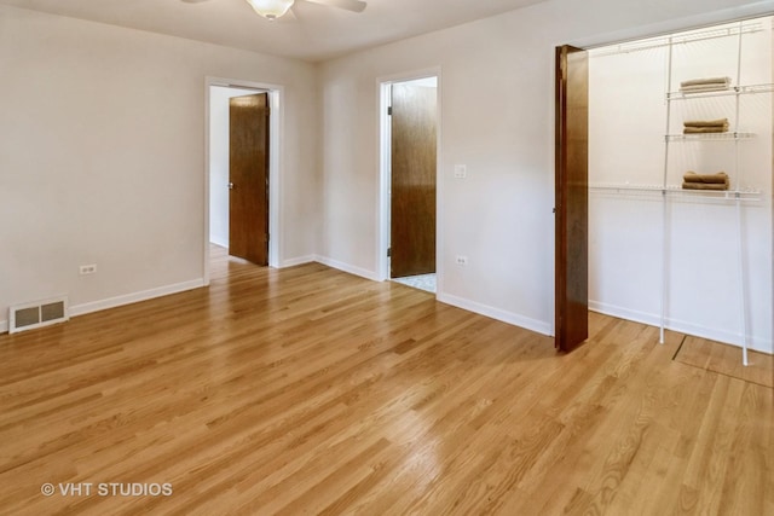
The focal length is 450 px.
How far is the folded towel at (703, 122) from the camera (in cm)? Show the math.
Edges: (683, 125), (728, 122)
Real size ≈ 31.6 cm
Size in pixels = sqrt((728 - 683)^2 + (125 - 122)^2) = 45 px
Distance = focal length * real size / size in pixels = 450 * 31.6 / 45 = 316.0 cm
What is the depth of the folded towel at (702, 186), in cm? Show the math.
Edges: (681, 185), (728, 187)
Real size ≈ 33.4 cm
Size in pixels = sqrt((728 - 681)^2 + (187 - 185)^2) = 47 px
Distance = focal length * real size / size in pixels = 450 * 33.4 / 47 = 319.8 cm
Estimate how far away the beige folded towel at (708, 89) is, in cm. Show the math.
Edges: (679, 90), (730, 86)
Real size ≈ 35.7 cm
Size in pixels = sqrt((730 - 679)^2 + (90 - 86)^2) = 51 px
Distance = focal length * real size / size in pixels = 450 * 35.7 / 51 = 315.0 cm
